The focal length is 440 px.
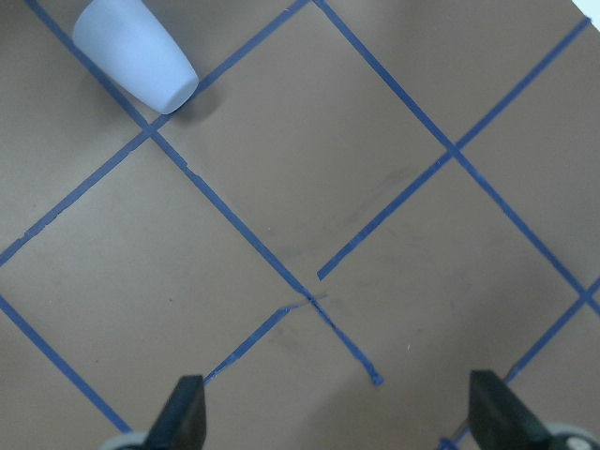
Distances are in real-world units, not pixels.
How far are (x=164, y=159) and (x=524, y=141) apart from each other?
16.31 inches

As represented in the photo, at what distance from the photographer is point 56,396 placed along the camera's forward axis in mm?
447

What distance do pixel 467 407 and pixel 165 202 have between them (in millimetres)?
405

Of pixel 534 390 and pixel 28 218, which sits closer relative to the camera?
pixel 28 218

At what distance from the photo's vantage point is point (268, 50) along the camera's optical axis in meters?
0.487

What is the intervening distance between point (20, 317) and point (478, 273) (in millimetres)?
498

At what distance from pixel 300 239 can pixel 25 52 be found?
1.165 ft

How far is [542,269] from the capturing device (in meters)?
0.508

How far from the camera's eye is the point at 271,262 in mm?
476

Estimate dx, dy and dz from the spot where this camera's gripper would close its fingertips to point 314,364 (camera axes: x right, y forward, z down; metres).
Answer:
(0.002, 0.315, 0.093)

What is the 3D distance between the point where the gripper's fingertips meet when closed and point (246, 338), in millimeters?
323

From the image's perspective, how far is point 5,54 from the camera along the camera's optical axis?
1.503 ft

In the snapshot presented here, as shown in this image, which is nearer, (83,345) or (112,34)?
(112,34)

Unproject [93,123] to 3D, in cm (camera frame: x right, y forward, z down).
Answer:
(-22.2, 46.4, -11.0)

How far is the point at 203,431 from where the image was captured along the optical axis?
0.145m

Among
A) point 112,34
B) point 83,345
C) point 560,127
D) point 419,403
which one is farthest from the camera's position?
point 560,127

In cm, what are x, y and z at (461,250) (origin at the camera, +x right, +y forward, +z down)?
(18.4, 49.9, 2.8)

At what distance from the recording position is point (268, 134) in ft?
1.583

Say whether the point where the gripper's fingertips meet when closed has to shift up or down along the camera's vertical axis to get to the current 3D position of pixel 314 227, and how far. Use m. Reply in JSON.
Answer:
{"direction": "up", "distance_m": 0.057}

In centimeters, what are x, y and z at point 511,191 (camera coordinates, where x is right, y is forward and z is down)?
(24.6, 50.8, -4.1)

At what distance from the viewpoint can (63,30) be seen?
18.34 inches

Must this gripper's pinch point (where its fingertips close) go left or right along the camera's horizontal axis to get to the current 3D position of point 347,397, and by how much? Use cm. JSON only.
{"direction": "right", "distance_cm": 3.8}

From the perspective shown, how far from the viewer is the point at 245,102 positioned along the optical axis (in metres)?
0.482

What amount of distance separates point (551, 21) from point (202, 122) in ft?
1.430

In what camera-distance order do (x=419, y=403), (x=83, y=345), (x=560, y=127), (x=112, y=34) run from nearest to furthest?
(x=112, y=34)
(x=83, y=345)
(x=419, y=403)
(x=560, y=127)

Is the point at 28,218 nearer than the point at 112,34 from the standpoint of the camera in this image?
No

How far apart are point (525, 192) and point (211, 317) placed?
1.270 feet
